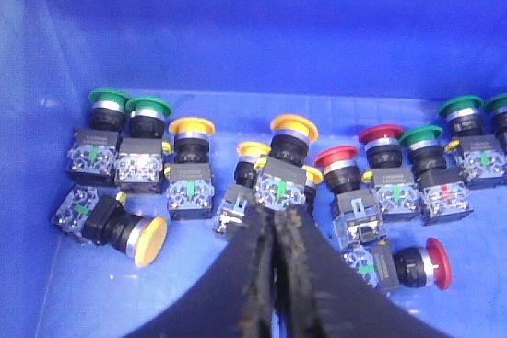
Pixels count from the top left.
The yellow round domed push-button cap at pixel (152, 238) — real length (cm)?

3.7 cm.

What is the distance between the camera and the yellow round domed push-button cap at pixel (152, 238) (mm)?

329 mm.

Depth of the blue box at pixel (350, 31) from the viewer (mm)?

354 mm.

